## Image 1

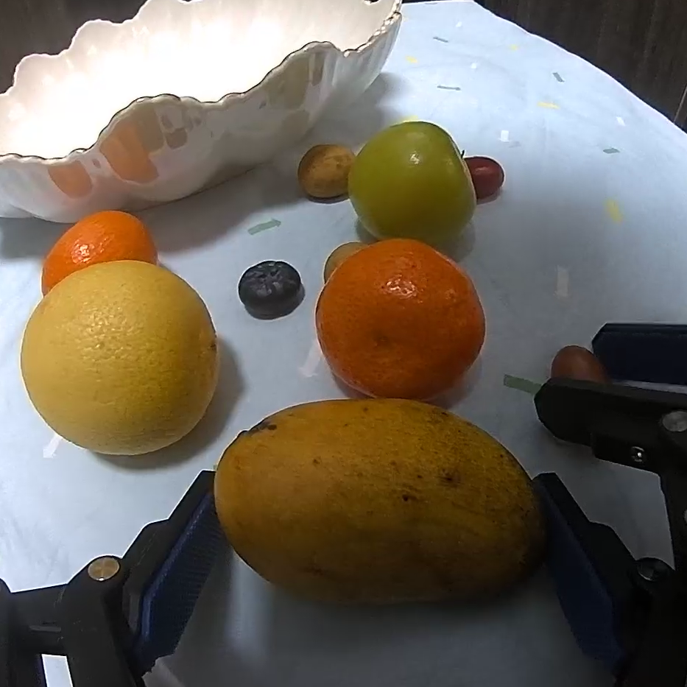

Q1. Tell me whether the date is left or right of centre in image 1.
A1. Right.

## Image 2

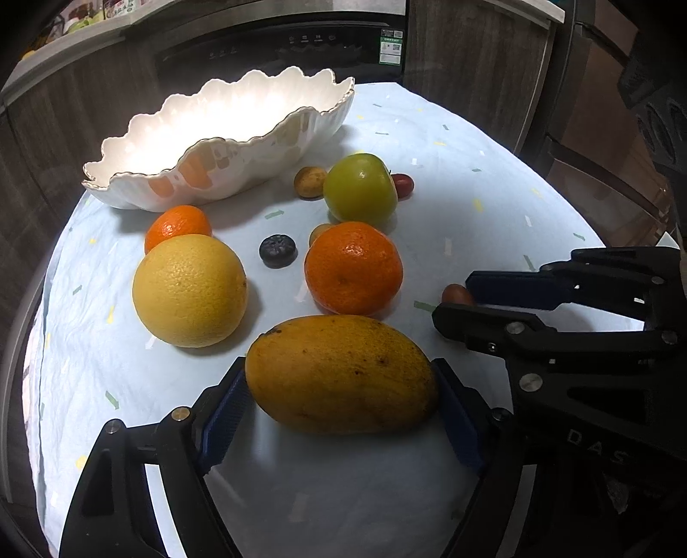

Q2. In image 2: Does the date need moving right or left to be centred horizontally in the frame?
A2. Left.

